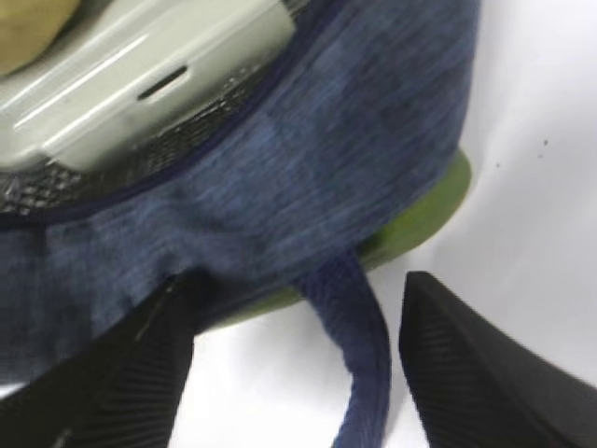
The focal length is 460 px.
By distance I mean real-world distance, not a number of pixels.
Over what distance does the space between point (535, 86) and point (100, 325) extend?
0.166m

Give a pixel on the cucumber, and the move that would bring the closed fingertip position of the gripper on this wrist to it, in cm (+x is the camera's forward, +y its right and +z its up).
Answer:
(424, 219), offset (3.2, 4.3, 2.1)

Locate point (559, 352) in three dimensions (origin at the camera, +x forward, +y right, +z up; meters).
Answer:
(0.146, 0.082, -0.046)

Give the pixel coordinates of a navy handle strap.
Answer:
(359, 346)

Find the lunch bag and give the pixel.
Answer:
[308, 159]

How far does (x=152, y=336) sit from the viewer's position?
9.0cm

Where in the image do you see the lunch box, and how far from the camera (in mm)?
(150, 76), 141 mm

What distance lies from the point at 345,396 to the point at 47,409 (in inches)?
4.51

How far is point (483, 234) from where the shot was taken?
6.19 inches

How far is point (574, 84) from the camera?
0.516 ft

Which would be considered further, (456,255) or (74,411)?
(456,255)

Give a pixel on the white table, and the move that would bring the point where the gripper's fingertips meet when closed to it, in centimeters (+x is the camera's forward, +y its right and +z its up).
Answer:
[532, 122], offset (3.8, 8.1, 5.4)

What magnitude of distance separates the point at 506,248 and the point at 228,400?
0.113 metres

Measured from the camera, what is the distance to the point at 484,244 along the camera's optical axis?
0.515 feet

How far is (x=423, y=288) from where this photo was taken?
106mm

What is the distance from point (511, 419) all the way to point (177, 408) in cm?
7.4

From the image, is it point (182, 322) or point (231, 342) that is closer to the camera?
point (182, 322)

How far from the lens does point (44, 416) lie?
0.062 m

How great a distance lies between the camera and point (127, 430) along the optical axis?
0.077 metres

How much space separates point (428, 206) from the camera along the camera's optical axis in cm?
15.1

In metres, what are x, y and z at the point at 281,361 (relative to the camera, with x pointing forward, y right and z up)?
(0.168, -0.007, -0.056)

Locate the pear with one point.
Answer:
(28, 32)
